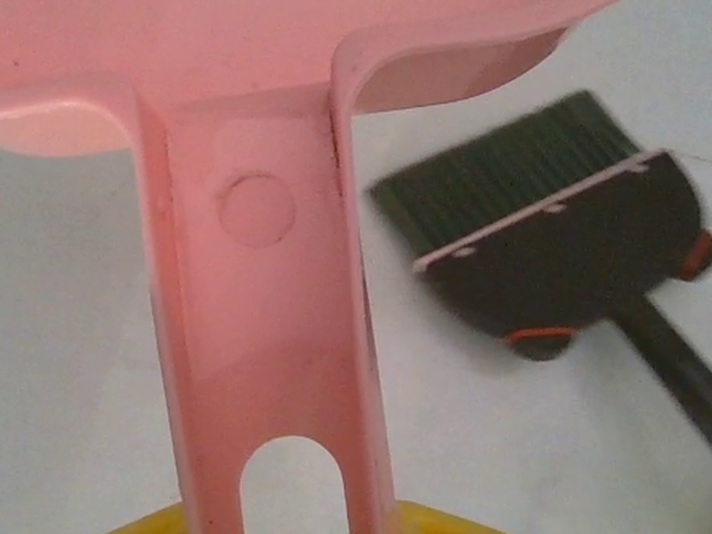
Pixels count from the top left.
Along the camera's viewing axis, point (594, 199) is 12.5 in out.
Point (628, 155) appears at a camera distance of 14.2 in.
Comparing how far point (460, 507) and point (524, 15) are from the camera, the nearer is point (524, 15).
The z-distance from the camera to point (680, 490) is 12.2 in.
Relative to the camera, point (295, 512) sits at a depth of 11.0 in.
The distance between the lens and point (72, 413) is 10.9 in.
